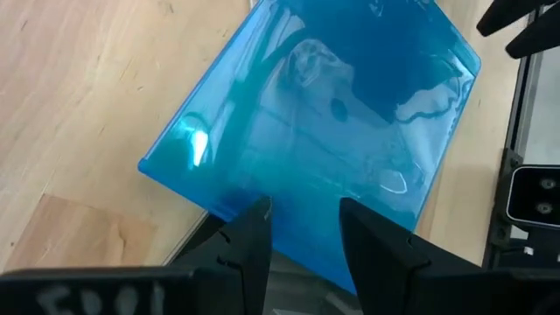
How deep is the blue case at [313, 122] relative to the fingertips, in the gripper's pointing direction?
4.2 centimeters
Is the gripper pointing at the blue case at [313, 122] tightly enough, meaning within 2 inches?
yes
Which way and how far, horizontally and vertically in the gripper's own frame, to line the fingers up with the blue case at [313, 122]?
right by 0.5 centimeters and up by 2.5 centimeters
